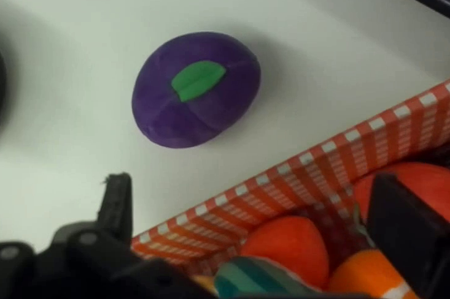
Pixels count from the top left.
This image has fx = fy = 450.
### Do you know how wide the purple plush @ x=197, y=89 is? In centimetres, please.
I'd put it at 7.9 cm.

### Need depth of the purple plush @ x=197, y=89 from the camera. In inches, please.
9.9 in or so.

